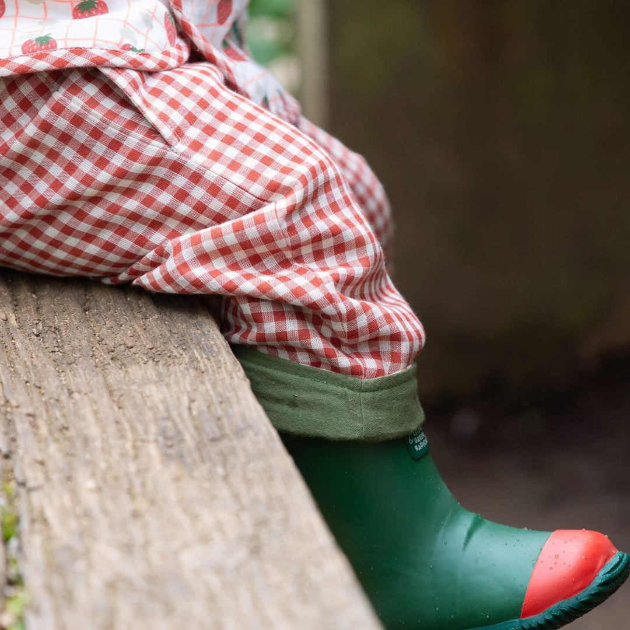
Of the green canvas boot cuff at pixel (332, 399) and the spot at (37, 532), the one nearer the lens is the spot at (37, 532).
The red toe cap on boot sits 27.0 inches from the camera.
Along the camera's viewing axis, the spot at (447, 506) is 28.0 inches out.
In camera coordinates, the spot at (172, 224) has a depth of 26.9 inches.
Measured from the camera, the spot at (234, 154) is 26.6 inches away.
